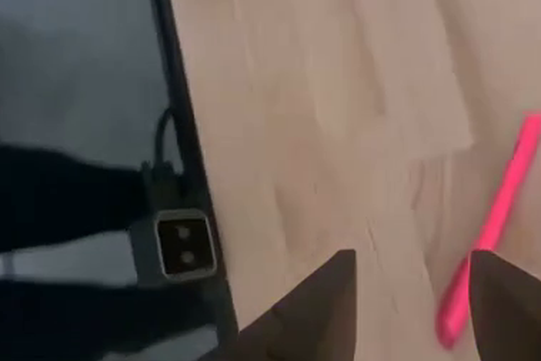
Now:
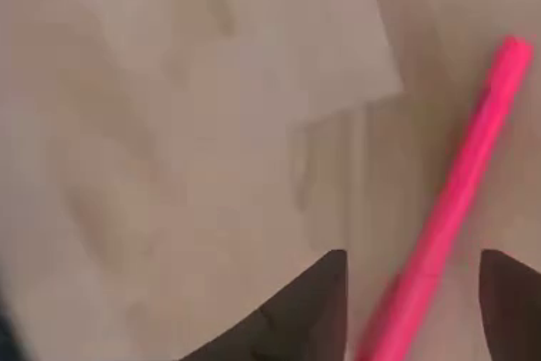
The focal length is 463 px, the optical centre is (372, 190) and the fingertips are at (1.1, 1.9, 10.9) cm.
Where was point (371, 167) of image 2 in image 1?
[455, 189]
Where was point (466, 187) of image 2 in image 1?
[505, 202]
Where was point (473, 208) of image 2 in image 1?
[510, 215]
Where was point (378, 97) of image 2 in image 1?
[461, 147]
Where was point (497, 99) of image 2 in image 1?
[523, 149]
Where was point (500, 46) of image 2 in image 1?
[526, 120]
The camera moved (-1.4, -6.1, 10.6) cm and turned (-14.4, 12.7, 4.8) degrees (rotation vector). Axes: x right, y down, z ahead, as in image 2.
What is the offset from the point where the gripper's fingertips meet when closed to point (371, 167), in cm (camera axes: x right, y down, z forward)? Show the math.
Same point in image 1: (455, 189)
Lens distortion: small
Without the rotation = (455, 189) rotated by (14.4, -12.7, -4.8) degrees = (347, 68)
Parallax in y = 68 − 167 = -99 px
Pixels from centre = 68 − 190 = -122 px
Depth = (focal length × move down − pixels from centre × move ahead) ÷ parallax = (463 × (-6.1) − (-122) × 10.6) ÷ (-99) = (-2824.3 − (-1293.2)) ÷ (-99) = -1531.1 ÷ (-99) = 15.5 cm
Right of the camera = (x − centre x) × depth ÷ focal length = (371 − 372) × 15.5 ÷ 463 = 0.0 cm
Down from the camera = (y − centre y) × depth ÷ focal length = (167 − 190) × 15.5 ÷ 463 = -0.8 cm
From the fingertips = (right, down, depth) − fingertips = (0.0, -0.8, 15.5) − (1.1, 1.9, 10.9) = (-1.1, -2.7, 4.6) cm
Would the fingertips close on that exact spot? no
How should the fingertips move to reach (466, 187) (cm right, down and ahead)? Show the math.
Same point in image 1: (505, 202)
Lens distortion: small
Without the rotation = (505, 202) rotated by (14.4, -12.7, -4.8) degrees = (396, 78)
Parallax in y = 78 − 187 = -109 px
Pixels from centre = 78 − 190 = -112 px
Depth = (focal length × move down − pixels from centre × move ahead) ÷ parallax = (463 × (-6.1) − (-112) × 10.6) ÷ (-109) = (-2824.3 − (-1187.2)) ÷ (-109) = -1637.1 ÷ (-109) = 15.0 cm
Right of the camera = (x − centre x) × depth ÷ focal length = (466 − 372) × 15.0 ÷ 463 = 3.0 cm
Down from the camera = (y − centre y) × depth ÷ focal length = (187 − 190) × 15.0 ÷ 463 = -0.1 cm
From the fingertips = (right, down, depth) − fingertips = (3.0, -0.1, 15.0) − (1.1, 1.9, 10.9) = (1.9, -2.0, 4.1) cm
Would the fingertips close on that exact spot? no
